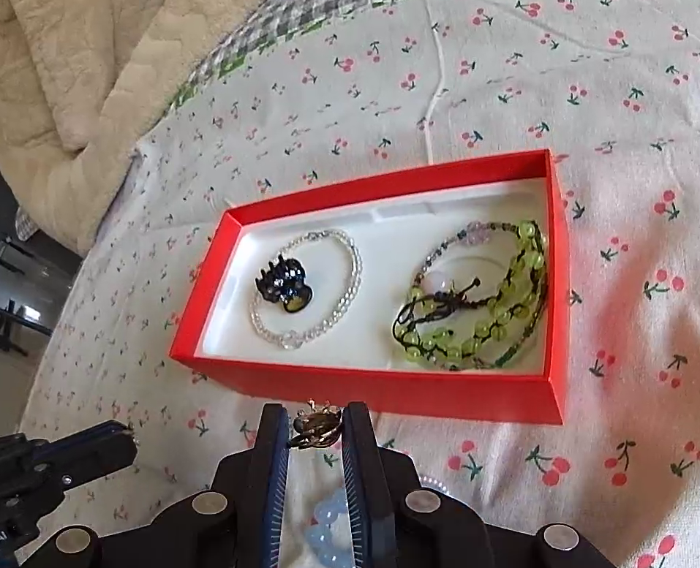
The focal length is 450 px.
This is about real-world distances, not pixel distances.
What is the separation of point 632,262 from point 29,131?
0.95 meters

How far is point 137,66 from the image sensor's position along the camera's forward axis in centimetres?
54.7

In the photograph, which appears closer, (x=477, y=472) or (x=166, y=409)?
(x=477, y=472)

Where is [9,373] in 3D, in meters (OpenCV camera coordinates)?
(-1.519, 0.394, 1.574)

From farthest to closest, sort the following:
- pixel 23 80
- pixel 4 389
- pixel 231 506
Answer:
pixel 4 389, pixel 23 80, pixel 231 506

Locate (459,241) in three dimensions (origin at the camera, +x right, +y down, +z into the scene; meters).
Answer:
(0.046, -0.018, 0.184)

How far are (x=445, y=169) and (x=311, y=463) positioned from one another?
0.15 meters

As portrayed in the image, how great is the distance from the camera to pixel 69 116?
24.05 inches

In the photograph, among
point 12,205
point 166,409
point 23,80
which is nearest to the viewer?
point 166,409

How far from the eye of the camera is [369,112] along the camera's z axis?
0.990 ft

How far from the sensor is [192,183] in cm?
38.2

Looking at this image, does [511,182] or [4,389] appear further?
[4,389]

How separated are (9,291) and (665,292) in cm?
293.4

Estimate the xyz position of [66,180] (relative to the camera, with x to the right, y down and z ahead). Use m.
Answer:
(-0.470, -0.179, 0.635)

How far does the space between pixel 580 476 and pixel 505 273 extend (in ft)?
0.27

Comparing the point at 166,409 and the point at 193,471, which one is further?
the point at 166,409

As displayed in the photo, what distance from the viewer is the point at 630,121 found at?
19.2cm

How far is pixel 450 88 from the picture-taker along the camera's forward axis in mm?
283

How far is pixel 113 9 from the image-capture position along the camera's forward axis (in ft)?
1.95

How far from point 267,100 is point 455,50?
17.9 cm

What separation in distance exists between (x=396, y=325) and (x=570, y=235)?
3.74 inches

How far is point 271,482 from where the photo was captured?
0.08 m

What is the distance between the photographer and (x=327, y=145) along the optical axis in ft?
0.98
